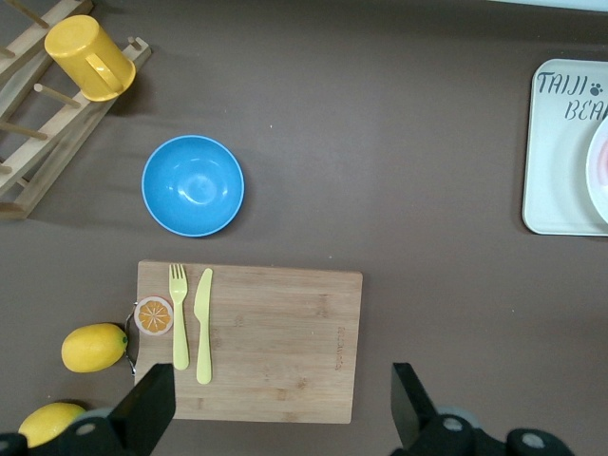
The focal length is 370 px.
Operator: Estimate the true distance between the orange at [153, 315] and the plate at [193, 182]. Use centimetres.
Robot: It's about 20.2 cm.
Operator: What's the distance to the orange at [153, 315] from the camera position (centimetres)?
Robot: Roughly 53.3 cm from the viewpoint.
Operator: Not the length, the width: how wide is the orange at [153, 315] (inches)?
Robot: I'd estimate 2.2 in.
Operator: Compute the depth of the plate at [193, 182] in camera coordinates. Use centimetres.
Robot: Estimated at 52.5 cm.
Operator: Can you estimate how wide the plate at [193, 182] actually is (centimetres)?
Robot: I'd estimate 13.3 cm.
